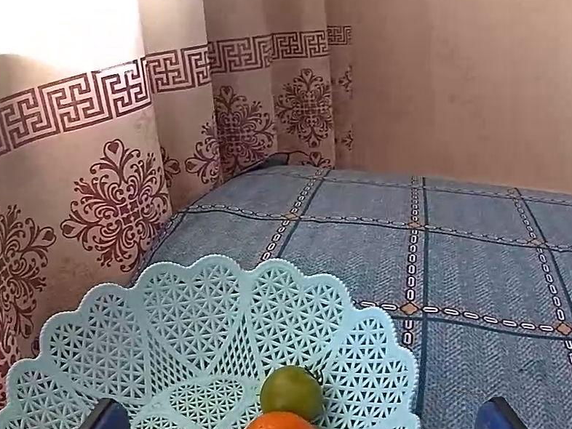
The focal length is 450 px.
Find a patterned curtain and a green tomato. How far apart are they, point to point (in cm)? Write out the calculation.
Patterned curtain: at (12, 211), depth ≈ 34.7 cm
Green tomato: at (292, 393), depth ≈ 23.4 cm
Offset across the image ≈ 28.6 cm
Depth offset = 34.7 - 23.4 = 11.3 cm
Distance = √(offset across the image² + depth offset²) = √(28.6² + 11.3²) = 30.8 cm
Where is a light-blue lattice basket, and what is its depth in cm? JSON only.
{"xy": [187, 313], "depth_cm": 29.4}
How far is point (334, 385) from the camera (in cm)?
25.5
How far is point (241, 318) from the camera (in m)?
0.295
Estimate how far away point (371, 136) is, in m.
1.135
